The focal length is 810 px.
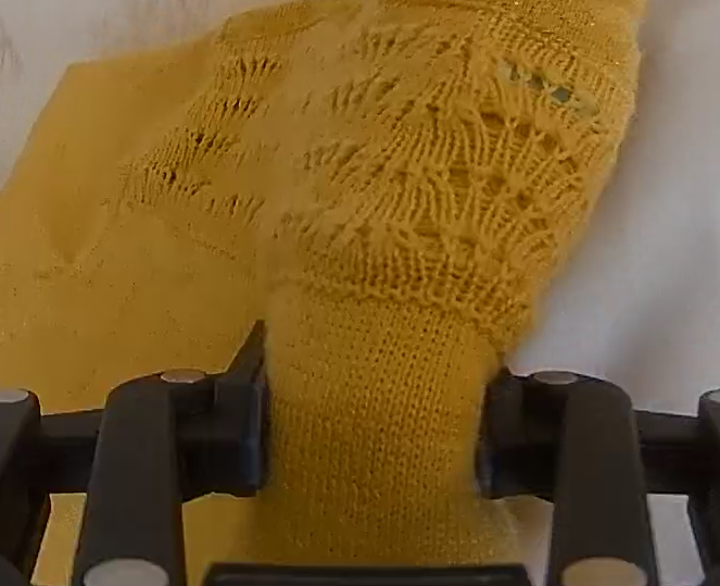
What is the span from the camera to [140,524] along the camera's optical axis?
0.069 meters

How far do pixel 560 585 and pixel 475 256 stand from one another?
0.061 metres

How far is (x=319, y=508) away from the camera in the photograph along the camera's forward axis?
10.9 cm

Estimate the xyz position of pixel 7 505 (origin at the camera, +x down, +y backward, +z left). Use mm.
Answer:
(23, -77, 36)

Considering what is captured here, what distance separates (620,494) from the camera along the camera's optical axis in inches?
2.92

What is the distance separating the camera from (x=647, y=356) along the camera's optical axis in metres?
0.155

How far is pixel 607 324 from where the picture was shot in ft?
0.531

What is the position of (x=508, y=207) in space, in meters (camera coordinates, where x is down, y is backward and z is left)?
(-0.012, -0.118, -0.022)

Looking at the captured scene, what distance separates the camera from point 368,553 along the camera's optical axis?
107mm

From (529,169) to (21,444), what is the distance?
3.20 inches

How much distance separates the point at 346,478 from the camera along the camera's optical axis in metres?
0.107

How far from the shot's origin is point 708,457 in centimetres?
8.7

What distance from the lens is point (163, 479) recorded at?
77mm

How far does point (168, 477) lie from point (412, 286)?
0.048 meters

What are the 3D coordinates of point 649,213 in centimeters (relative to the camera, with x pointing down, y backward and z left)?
(-1.6, -16.4, -6.2)
